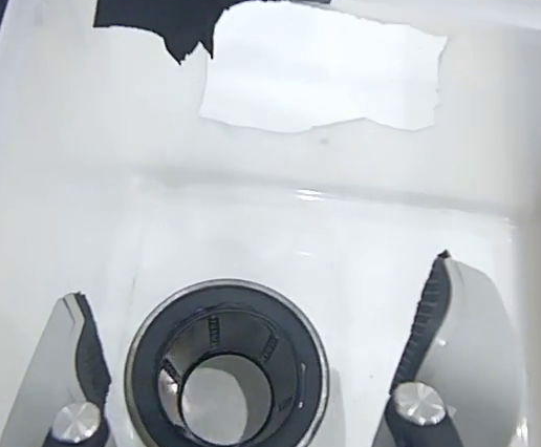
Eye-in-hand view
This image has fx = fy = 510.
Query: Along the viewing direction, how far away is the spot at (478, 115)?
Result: 6.8 in
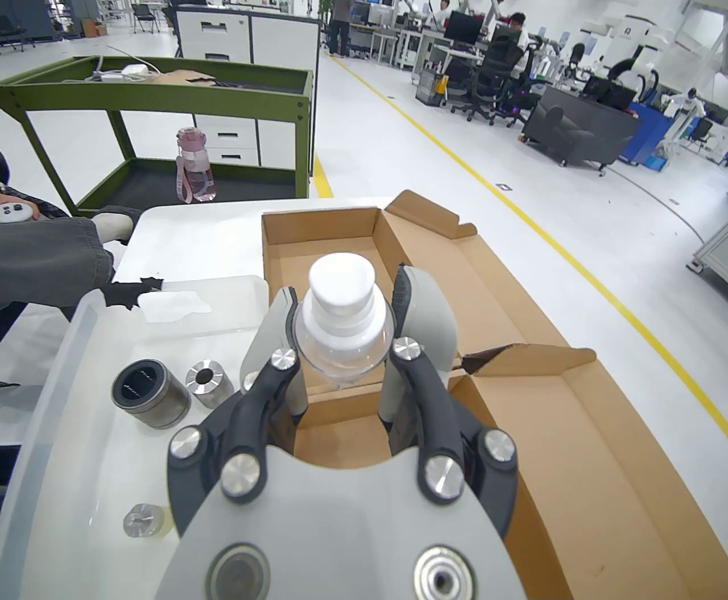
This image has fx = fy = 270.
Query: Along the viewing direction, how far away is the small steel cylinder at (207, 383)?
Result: 11.1 in
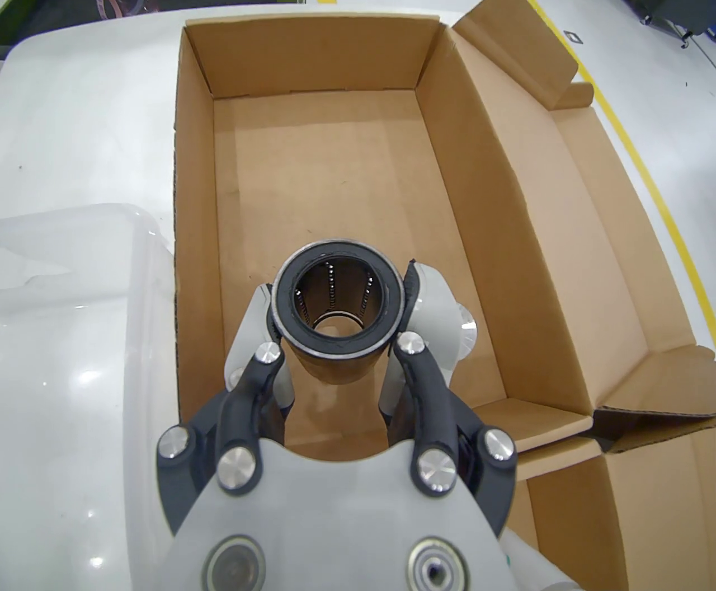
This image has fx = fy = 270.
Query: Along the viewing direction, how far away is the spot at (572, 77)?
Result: 11.1 in
